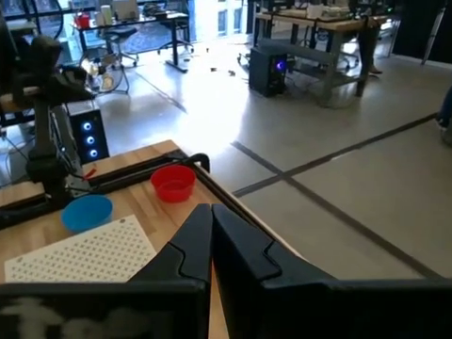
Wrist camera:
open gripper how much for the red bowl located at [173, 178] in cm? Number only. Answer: 11.4
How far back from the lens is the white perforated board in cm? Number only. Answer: 48.2
